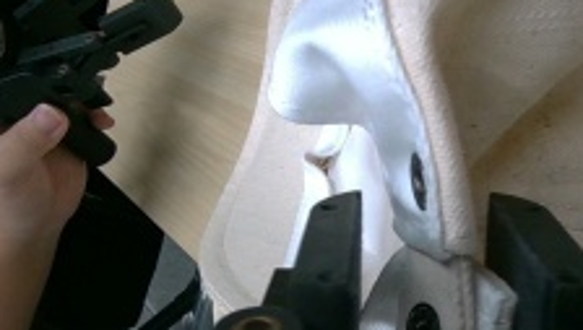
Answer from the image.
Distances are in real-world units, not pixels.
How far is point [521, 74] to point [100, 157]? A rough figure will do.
36 centimeters
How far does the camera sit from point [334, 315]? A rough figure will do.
7 centimeters
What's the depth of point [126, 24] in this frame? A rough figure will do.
32 centimeters
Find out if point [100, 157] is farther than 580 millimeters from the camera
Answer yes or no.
No
